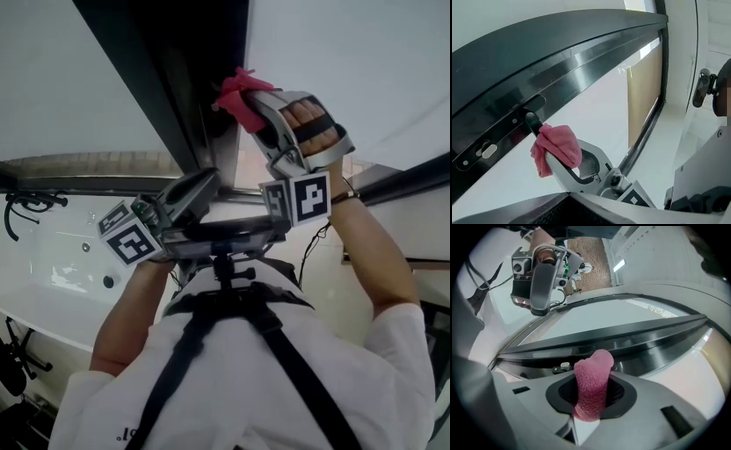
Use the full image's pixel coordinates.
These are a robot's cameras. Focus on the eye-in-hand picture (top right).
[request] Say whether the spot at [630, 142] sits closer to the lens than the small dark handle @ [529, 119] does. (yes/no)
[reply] No
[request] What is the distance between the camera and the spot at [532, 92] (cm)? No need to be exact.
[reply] 19
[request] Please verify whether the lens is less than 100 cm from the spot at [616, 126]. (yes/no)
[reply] Yes
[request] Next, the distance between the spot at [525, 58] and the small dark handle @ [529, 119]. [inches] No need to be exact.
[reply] 4
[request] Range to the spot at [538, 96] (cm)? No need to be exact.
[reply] 20
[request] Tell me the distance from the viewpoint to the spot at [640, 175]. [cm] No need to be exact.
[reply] 80
